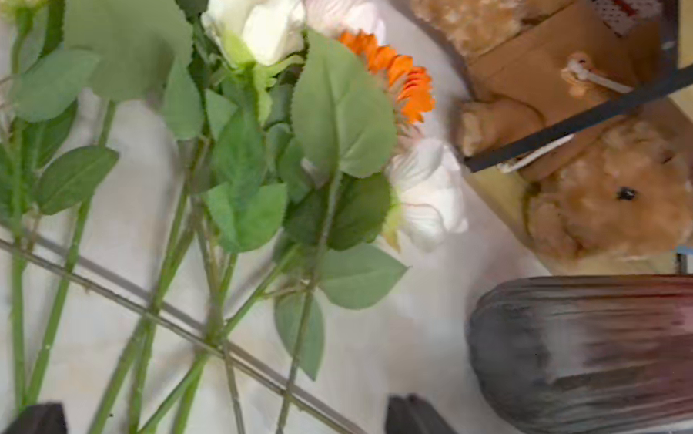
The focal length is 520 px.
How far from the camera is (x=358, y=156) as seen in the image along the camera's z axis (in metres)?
0.35

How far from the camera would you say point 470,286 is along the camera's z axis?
471 millimetres

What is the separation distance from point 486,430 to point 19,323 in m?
0.33

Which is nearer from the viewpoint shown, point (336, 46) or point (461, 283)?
point (336, 46)

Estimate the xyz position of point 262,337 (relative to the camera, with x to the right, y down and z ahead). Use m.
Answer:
(-0.055, 0.069, 0.336)

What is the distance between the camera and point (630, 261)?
520 mm

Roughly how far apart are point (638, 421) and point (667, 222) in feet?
0.53

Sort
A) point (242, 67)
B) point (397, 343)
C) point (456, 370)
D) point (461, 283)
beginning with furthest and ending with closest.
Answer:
1. point (461, 283)
2. point (456, 370)
3. point (397, 343)
4. point (242, 67)

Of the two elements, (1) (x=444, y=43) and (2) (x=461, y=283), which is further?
(1) (x=444, y=43)

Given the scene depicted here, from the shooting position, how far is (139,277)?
0.959ft

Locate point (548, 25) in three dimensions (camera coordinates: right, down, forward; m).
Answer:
(0.167, -0.157, 0.482)

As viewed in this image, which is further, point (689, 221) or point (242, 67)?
point (689, 221)

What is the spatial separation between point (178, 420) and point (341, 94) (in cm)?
20.9

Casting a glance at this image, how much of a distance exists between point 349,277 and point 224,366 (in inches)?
4.02

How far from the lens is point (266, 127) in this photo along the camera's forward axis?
359mm

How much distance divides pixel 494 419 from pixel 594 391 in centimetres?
8.1

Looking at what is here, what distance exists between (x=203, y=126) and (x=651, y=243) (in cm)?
37.2

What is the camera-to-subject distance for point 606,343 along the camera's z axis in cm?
38.2

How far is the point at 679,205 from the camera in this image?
478 mm

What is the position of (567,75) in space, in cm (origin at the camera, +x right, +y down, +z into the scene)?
(17.7, -11.5, 47.7)

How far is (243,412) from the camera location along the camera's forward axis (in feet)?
1.03

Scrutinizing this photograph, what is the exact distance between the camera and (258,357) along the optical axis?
33.0 cm

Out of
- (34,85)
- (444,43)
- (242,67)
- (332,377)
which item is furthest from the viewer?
(444,43)
